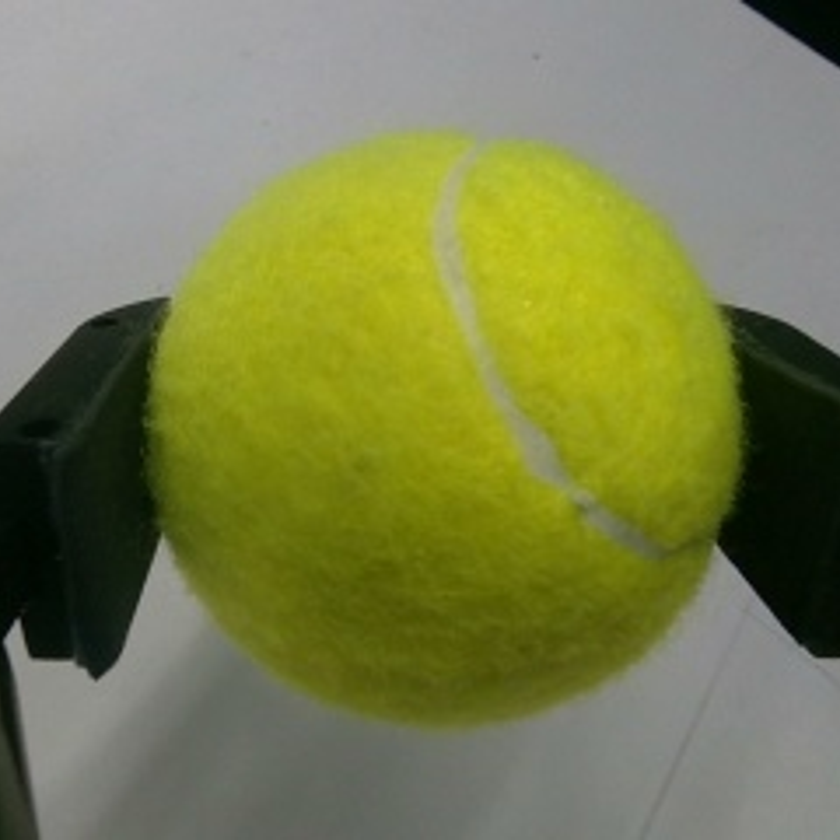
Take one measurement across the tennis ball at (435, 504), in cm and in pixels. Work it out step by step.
True span ≈ 5.2 cm
Opposite edges: (414, 723), (472, 142)
Span in the image = √((472 - 414)² + (723 - 142)²) = 584 px
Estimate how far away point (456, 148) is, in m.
0.062
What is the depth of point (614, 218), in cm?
6.3
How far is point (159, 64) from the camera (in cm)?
22.8
